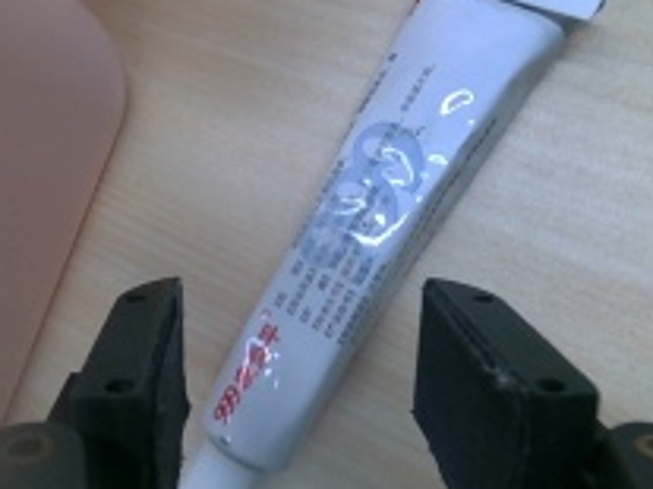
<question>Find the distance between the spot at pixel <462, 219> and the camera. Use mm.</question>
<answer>149</answer>
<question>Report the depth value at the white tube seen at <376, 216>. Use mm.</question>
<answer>135</answer>
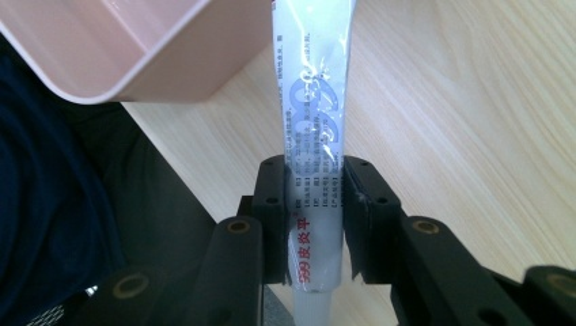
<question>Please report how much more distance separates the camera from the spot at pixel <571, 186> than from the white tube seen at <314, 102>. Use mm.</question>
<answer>150</answer>
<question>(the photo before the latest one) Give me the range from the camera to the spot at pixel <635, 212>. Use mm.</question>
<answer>144</answer>
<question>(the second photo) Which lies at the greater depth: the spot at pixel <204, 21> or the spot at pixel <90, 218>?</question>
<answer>spot at pixel <90, 218></answer>
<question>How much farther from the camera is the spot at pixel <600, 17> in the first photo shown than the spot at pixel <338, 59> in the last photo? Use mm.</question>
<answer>61</answer>
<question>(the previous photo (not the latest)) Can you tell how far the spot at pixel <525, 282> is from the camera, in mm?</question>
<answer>146</answer>
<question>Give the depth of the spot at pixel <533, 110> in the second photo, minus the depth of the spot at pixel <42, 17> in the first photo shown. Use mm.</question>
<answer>112</answer>
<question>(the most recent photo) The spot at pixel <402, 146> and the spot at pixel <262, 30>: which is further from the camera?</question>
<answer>spot at pixel <402, 146></answer>
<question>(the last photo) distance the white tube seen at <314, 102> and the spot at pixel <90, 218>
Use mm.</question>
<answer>337</answer>
